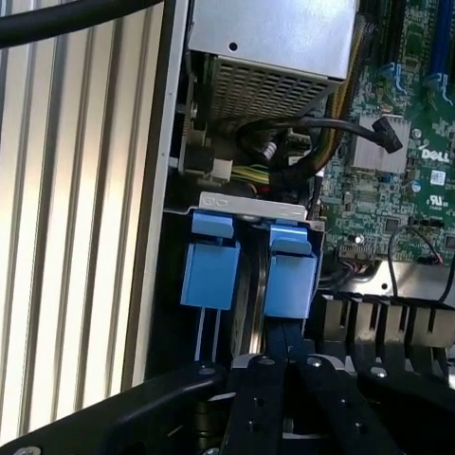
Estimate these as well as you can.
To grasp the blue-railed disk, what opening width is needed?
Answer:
Probably around 0.8 inches.
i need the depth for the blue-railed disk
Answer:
Estimated at 6.3 inches.
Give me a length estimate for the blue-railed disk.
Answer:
It measures roughly 1.6 inches.
